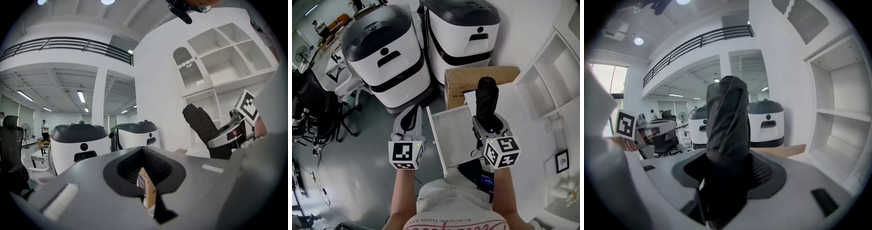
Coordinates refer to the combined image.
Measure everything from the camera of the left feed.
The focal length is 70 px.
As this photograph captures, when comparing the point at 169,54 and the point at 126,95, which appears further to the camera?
the point at 126,95

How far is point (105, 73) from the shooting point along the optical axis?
4.216 feet

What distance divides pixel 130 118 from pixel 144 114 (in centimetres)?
422.9

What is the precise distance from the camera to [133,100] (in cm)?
416.9

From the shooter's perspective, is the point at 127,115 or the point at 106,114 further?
the point at 127,115

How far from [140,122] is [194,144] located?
0.658m

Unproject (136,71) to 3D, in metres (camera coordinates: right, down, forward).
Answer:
(-0.195, -1.261, 1.791)

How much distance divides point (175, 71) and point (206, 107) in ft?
1.712

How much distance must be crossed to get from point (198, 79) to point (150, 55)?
1.415m

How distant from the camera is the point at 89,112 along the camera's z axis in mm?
4659

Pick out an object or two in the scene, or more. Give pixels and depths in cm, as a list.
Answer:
- umbrella [202,123]: 16.2 cm

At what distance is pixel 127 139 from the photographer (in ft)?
2.205

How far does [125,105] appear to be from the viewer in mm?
4922

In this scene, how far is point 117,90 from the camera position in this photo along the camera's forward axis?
2.778 metres

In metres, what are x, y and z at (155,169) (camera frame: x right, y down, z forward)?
(0.017, 0.073, 0.074)

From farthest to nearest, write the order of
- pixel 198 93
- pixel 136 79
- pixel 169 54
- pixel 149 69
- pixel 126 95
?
pixel 126 95 > pixel 136 79 > pixel 149 69 > pixel 169 54 > pixel 198 93

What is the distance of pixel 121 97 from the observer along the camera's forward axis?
11.815 ft

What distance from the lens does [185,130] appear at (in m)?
0.749
